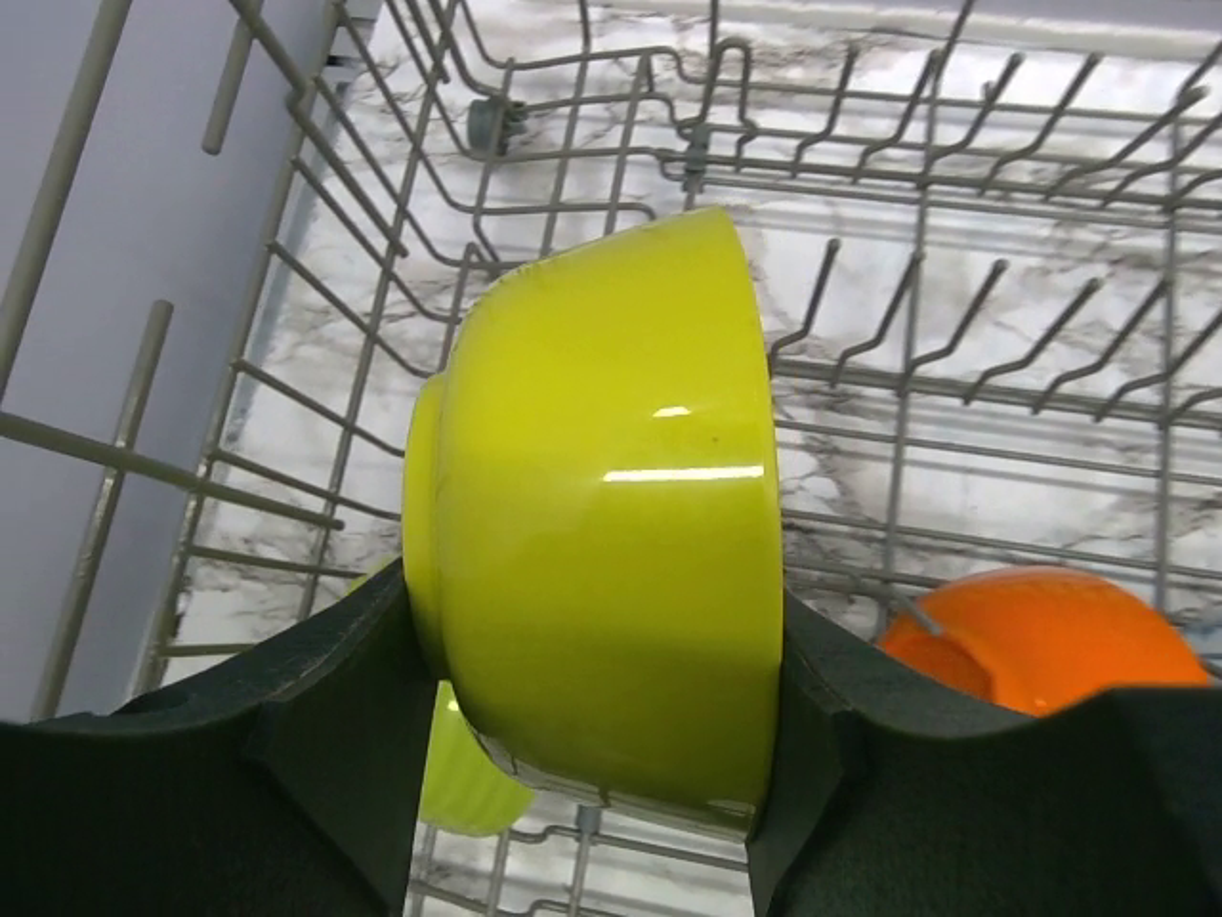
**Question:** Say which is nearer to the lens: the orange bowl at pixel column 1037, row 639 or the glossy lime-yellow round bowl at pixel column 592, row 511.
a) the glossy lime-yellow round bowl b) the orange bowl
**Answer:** a

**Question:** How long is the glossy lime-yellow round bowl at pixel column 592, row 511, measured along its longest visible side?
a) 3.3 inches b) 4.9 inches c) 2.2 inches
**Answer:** a

